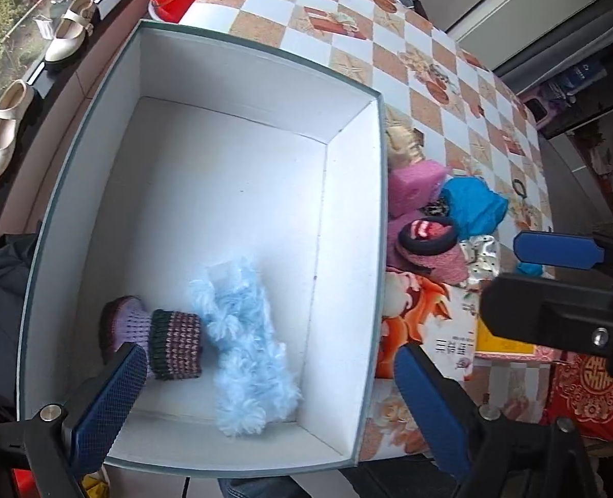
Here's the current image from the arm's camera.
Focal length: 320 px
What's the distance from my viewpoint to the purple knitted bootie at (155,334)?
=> The camera is 17.7 centimetres from the purple knitted bootie at (155,334).
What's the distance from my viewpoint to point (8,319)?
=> The camera is 26.6 centimetres from point (8,319).
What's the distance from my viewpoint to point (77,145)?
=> The camera is 13.5 centimetres from point (77,145).
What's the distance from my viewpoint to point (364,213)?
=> The camera is 23.0 centimetres from point (364,213).
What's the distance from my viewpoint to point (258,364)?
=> The camera is 20.9 centimetres from point (258,364).
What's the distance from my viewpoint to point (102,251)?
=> The camera is 21.0 centimetres from point (102,251).
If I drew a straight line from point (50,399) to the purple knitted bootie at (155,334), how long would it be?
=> About 8.7 centimetres, straight-line.
